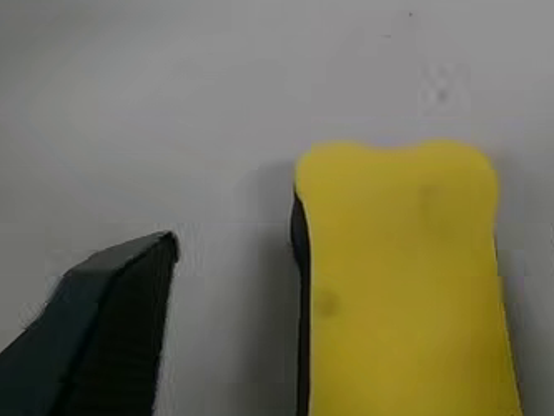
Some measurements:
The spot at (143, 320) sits 9 cm from the camera.
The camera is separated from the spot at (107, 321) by 7 cm.
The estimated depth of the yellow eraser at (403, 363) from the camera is 10 cm.
